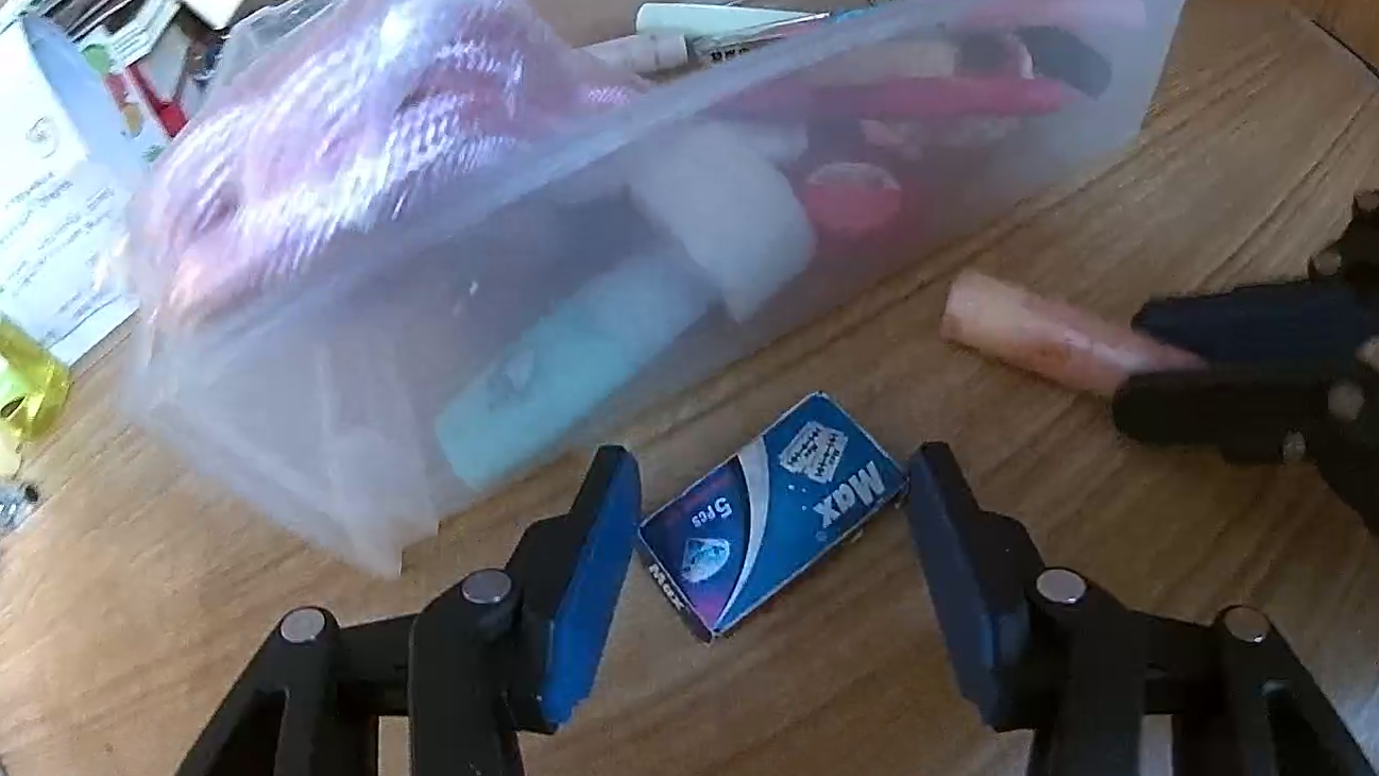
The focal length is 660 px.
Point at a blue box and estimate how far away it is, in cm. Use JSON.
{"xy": [802, 490], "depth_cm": 12.0}
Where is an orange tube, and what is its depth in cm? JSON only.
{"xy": [1061, 341], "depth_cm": 12.6}
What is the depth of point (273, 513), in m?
0.088
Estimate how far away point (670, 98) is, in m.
0.087
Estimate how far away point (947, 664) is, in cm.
10.4
